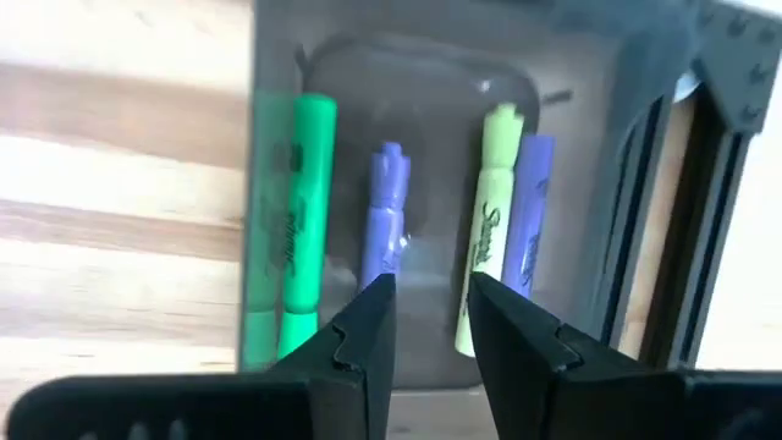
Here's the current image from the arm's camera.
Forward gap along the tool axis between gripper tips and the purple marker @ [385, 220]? 3.1 inches.
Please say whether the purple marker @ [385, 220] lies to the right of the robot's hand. No.
